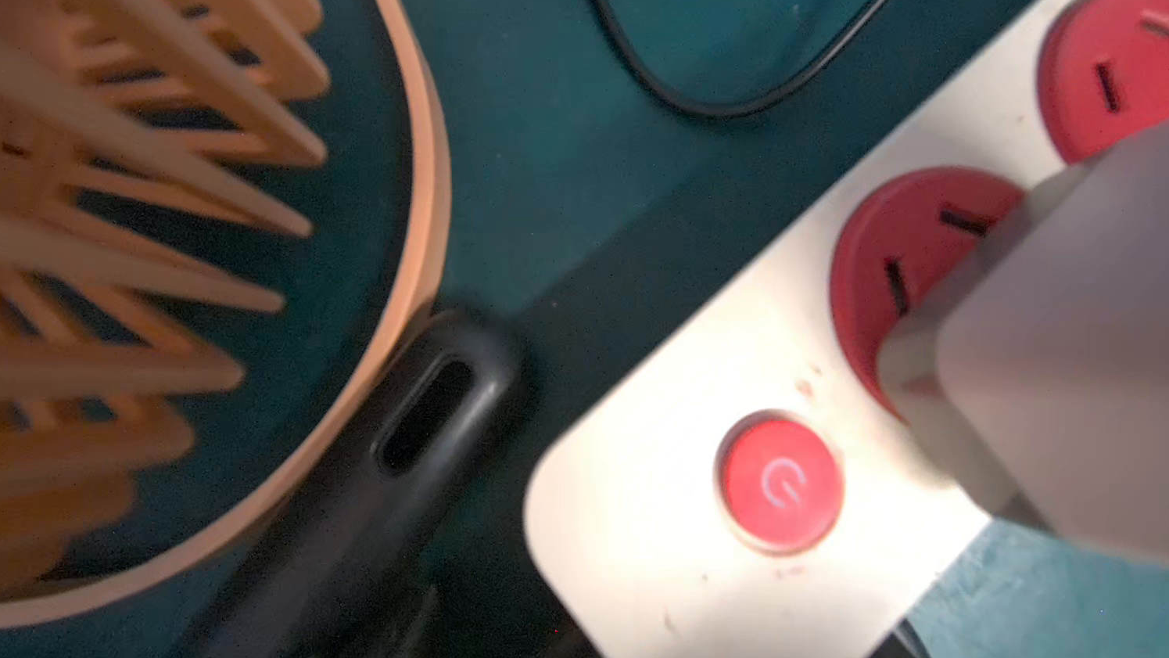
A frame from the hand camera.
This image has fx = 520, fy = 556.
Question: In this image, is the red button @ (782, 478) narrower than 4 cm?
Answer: yes

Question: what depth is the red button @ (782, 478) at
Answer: around 6.9 cm

